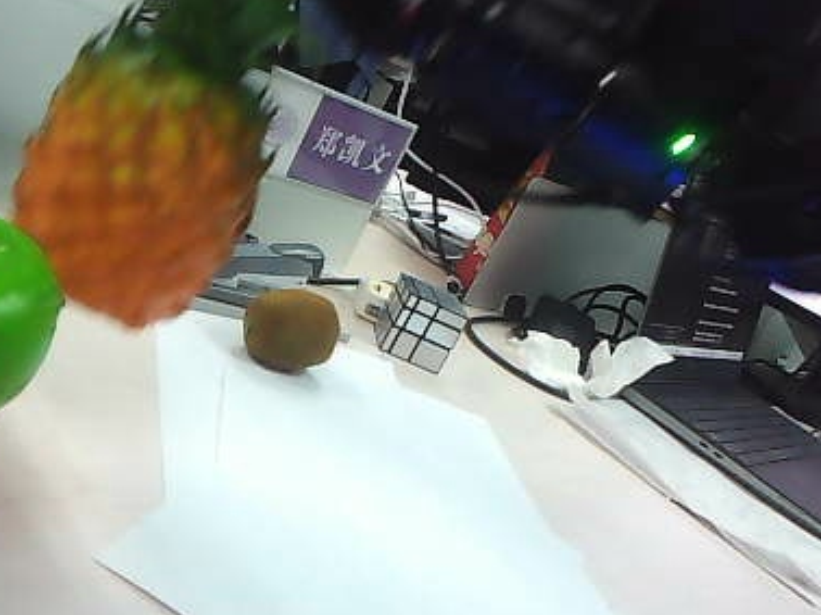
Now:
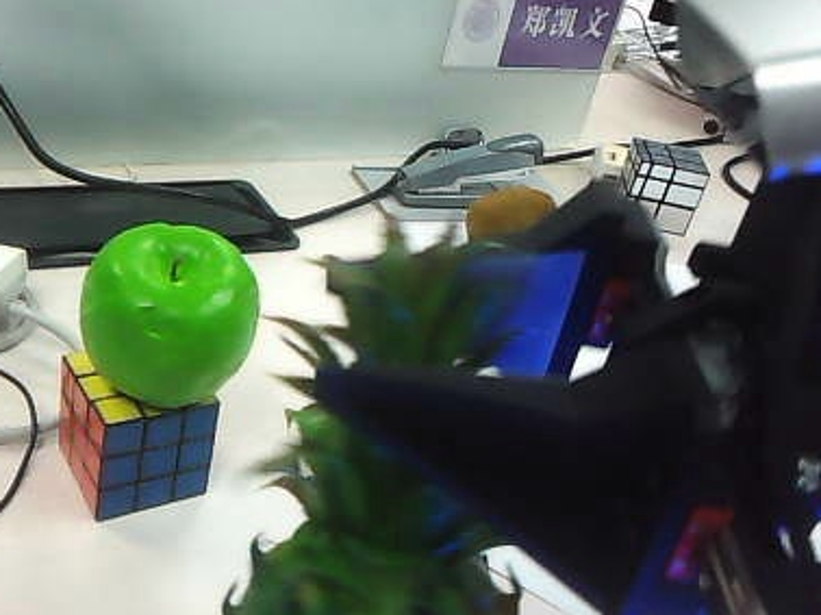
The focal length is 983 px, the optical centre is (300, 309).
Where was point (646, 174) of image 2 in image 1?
[412, 307]
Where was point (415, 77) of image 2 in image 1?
hidden
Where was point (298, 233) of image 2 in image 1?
hidden
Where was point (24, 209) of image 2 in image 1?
out of view
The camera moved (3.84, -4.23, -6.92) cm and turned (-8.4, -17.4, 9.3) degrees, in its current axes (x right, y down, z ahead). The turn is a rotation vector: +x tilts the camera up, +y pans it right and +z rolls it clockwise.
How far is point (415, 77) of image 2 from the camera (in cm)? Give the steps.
In image 1: hidden, so can't triangulate
Depth by eye ~ 85.5 cm
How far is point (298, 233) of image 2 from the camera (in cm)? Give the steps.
In image 1: hidden, so can't triangulate
Depth by eye ~ 73.7 cm
